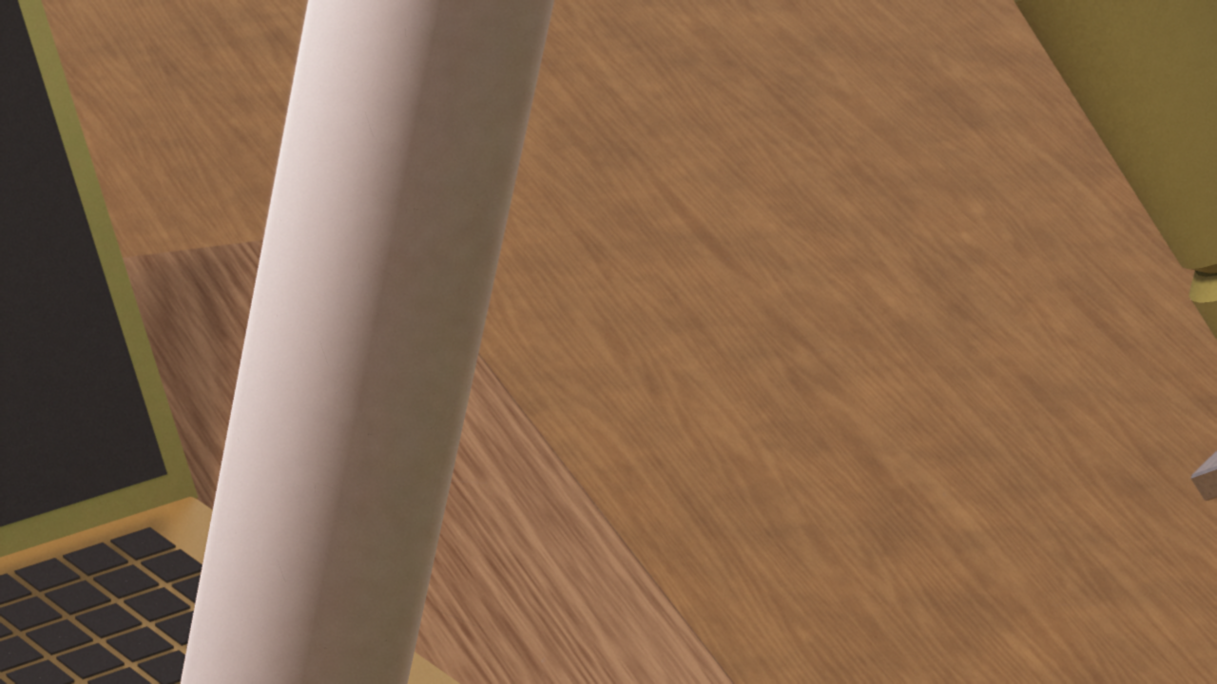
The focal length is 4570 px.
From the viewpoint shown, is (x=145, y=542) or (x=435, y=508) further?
(x=145, y=542)

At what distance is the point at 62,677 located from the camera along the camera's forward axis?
4.835ft

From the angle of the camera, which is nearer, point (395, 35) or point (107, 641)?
point (395, 35)

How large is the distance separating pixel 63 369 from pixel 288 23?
2323 mm

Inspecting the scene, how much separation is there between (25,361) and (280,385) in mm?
665

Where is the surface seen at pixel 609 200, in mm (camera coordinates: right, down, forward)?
(1, -110, 3568)

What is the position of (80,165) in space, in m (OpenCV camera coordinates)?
(-0.183, -0.061, 1.588)

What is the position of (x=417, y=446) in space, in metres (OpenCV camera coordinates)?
(-0.038, 0.021, 0.917)

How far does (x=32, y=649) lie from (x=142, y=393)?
129 mm

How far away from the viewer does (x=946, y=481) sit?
10.378 ft

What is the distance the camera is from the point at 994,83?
3.81 metres

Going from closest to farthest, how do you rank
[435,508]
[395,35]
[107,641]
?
[395,35]
[435,508]
[107,641]

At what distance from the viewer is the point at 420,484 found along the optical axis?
36.39 inches

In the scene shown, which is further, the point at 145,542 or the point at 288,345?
the point at 145,542

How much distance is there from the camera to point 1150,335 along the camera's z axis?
3.38 metres

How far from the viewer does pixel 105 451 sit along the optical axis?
157.4cm

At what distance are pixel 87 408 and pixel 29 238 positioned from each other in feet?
0.20

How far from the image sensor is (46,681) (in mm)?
1471

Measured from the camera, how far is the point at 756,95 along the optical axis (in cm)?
376.6

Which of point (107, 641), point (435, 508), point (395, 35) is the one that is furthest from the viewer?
point (107, 641)

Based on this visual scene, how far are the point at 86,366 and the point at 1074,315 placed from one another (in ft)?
6.26

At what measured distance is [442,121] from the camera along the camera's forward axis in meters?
0.88

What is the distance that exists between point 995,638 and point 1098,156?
2.622 ft
